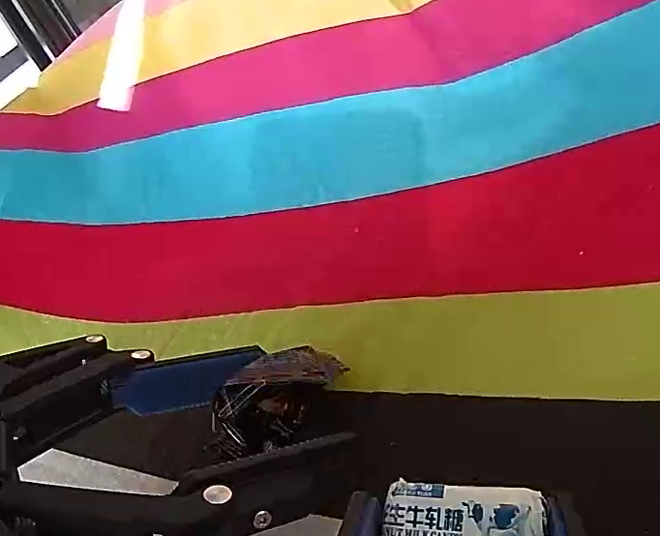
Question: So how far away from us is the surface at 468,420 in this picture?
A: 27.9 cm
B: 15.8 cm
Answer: B

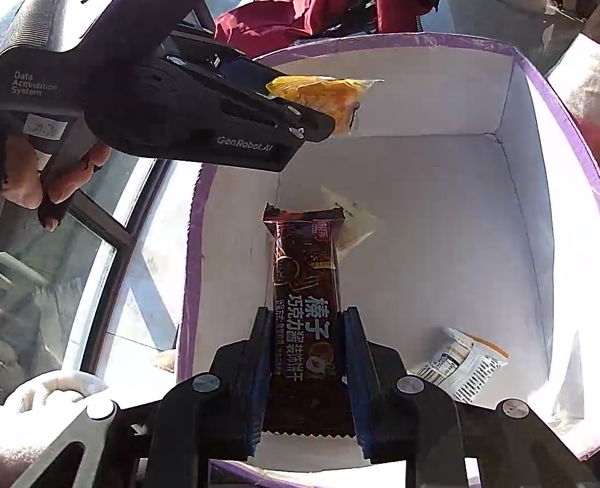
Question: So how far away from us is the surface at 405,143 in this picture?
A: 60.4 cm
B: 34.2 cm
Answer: B

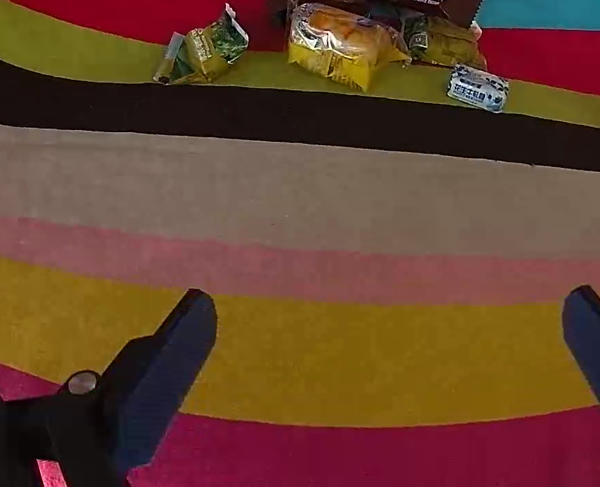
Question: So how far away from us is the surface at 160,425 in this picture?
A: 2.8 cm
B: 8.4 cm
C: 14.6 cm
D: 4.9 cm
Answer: B

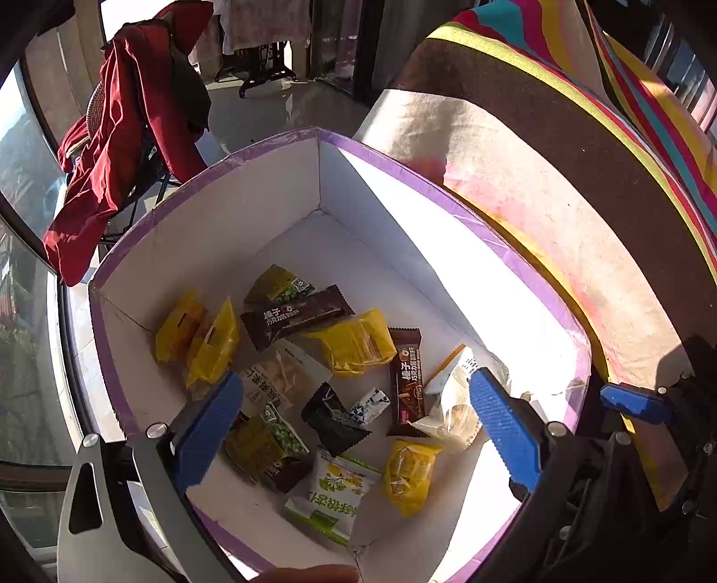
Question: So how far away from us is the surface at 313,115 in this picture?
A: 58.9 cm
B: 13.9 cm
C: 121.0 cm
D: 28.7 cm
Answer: C

